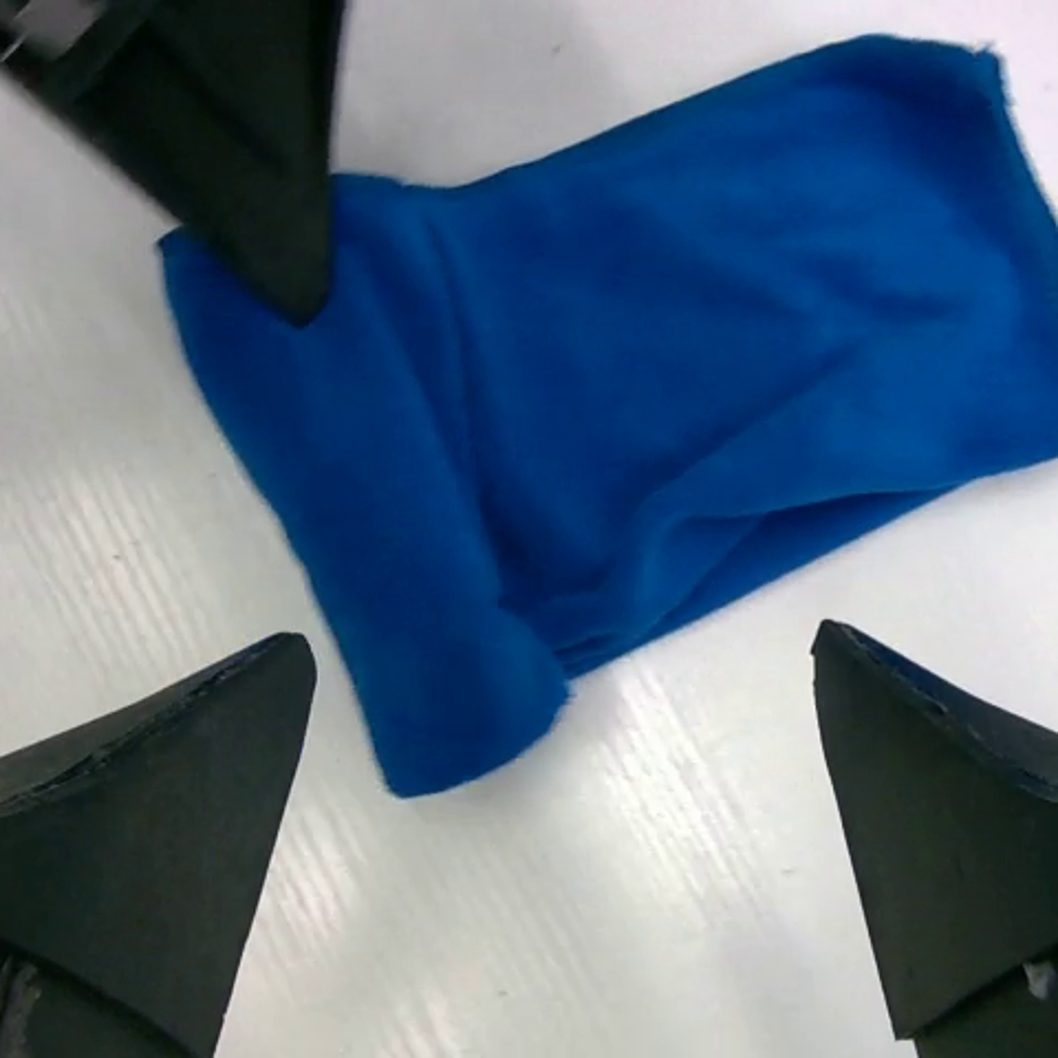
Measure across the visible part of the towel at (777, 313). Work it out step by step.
Actual span ≈ 25.7 cm
Edges: (283, 522), (1045, 201)
Span in pixels = √((1045 - 283)² + (522 - 201)²) = 827 px
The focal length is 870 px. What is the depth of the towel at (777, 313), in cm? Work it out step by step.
Depth = focal length × actual span / span in pixels = 870 × 25.7 / 827 = 27.0 cm
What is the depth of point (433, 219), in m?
0.252
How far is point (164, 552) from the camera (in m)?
0.250
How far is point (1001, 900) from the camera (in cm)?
8.1
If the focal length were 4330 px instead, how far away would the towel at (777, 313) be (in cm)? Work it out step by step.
Depth = focal length × actual span / span in pixels = 4330 × 25.7 / 827 = 134.6 cm
